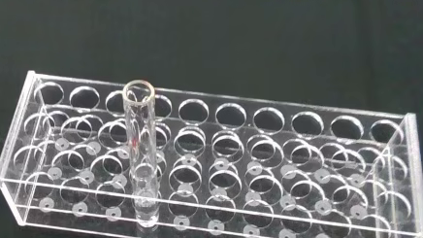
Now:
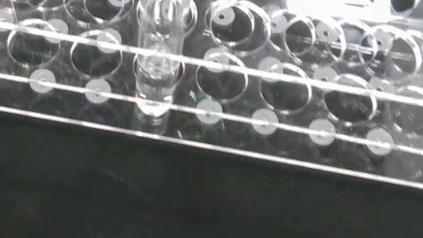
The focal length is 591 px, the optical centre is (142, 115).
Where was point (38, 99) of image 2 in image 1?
[77, 221]
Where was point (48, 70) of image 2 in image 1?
[83, 202]
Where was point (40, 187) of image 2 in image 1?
out of view
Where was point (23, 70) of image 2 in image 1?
[68, 206]
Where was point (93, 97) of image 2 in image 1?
[110, 219]
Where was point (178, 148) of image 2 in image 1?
out of view
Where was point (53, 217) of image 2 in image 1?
out of view
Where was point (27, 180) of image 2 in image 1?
out of view
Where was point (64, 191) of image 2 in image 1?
out of view
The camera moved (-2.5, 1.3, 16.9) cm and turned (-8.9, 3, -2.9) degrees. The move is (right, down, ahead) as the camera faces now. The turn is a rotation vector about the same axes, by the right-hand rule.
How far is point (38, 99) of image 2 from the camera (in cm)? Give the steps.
Match in image 1: (77, 221)
Lens distortion: small
Without the rotation = (77, 221) rotated by (8.9, -3, 2.9) degrees = (44, 124)
Disparity in y = 124 - 99 = 25 px
Pixels from centre = 124 - 115 = 9 px
Depth = (focal length * move down - pixels from centre * move ahead) / disparity = (591 * 1.3 - 9 * 16.9) / 25 = (768.3 - 152.1) / 25 = 616.2 / 25 = 24.6 cm
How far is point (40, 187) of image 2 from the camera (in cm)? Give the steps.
Match in image 1: out of view, so can't triangulate
Estimated depth ≈ 23.8 cm
